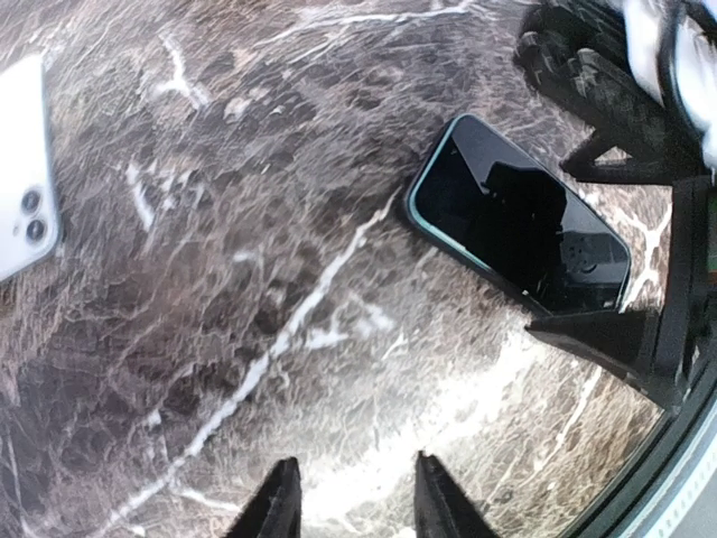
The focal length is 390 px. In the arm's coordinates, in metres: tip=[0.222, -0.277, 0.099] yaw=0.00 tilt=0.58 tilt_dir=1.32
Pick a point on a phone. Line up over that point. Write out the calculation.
Phone: pixel (486, 204)
Spot straight below the gripper: (328, 407)
Gap right in the picture ≈ 0.080 m
Gap up in the picture ≈ 0.098 m
Picture right, in the arm's axes = (cos(yaw), sin(yaw)) = (cos(0.00), sin(0.00)) = (1.000, 0.000)
Picture up, in the arm's axes = (-sin(yaw), cos(yaw)) = (0.000, 1.000)
Move = gap right · picture right + gap up · picture up = 0.080 · (1.000, 0.000) + 0.098 · (0.000, 1.000) = (0.080, 0.098) m
Target = tip + move = (0.222, -0.277) + (0.080, 0.098) = (0.302, -0.179) m
Distance to move = √(0.080² + 0.098²) = 0.127 m
Lined up to begin with (within 0.02 m)? 0.127 ≥ 0.02, so no
